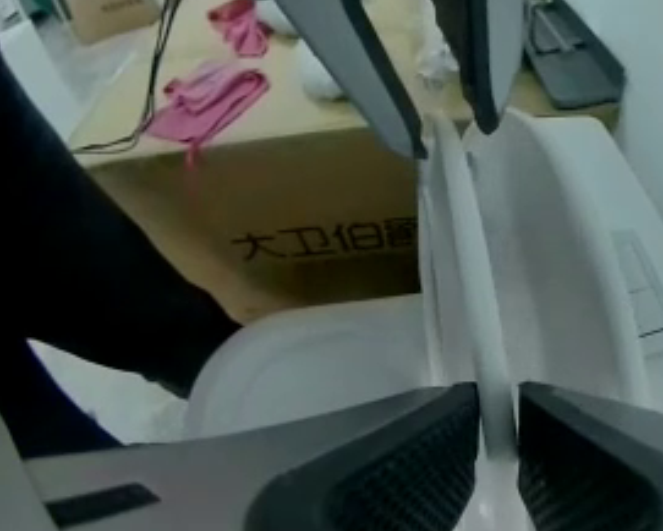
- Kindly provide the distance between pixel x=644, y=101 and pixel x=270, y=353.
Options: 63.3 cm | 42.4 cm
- 63.3 cm
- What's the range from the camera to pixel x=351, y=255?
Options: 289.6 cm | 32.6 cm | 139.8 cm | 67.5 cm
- 67.5 cm
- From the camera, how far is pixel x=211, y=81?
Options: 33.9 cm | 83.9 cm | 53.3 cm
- 53.3 cm
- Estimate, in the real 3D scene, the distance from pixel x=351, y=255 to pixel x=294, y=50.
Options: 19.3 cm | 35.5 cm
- 35.5 cm
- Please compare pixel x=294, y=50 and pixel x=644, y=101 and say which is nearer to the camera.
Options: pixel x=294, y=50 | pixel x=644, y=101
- pixel x=644, y=101
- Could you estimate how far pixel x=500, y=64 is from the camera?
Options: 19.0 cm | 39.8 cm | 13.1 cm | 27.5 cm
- 13.1 cm
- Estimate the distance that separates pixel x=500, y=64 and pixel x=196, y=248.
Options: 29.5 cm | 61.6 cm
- 61.6 cm
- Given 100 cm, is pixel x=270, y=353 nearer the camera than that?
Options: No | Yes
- Yes
